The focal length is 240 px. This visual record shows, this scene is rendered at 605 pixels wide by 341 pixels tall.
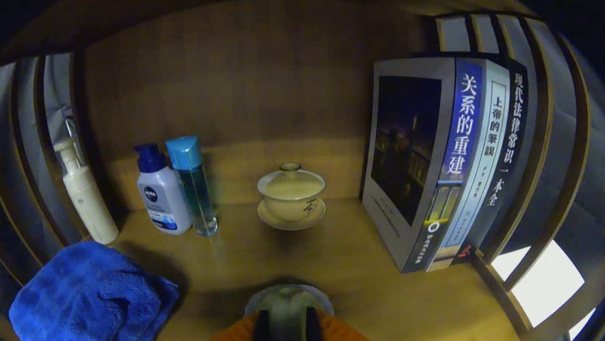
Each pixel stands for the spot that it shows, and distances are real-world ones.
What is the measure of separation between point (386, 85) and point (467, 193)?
0.535ft

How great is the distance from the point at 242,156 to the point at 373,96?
20.6 cm

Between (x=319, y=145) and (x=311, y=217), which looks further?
(x=319, y=145)

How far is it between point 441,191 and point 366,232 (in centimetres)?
14.7

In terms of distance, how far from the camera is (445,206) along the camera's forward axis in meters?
0.191

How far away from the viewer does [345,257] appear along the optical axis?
0.261 m

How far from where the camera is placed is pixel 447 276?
0.720ft

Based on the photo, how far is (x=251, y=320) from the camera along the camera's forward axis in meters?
0.110

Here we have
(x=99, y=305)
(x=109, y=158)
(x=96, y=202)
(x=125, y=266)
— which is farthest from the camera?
(x=109, y=158)

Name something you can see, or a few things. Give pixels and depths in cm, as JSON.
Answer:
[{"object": "light blue cap", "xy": [184, 153], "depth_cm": 24.5}, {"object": "saucer", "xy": [291, 225], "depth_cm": 29.7}, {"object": "cream pump bottle", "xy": [86, 193], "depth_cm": 23.3}, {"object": "desk", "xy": [370, 275], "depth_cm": 23.2}, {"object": "wooden back panel", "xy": [251, 66], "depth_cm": 29.2}, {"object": "dark blue cap", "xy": [149, 158], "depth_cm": 25.3}]

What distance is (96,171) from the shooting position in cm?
32.0

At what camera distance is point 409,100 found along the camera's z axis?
214 millimetres

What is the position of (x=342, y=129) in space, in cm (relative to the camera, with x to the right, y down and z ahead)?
(5.7, -6.8, 34.4)

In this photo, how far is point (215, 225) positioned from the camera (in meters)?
0.302

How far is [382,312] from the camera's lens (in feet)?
0.599

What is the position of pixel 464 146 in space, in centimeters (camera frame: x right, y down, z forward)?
(13.0, -3.0, 16.5)

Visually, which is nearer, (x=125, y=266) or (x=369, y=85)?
(x=125, y=266)

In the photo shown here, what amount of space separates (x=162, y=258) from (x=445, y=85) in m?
0.361
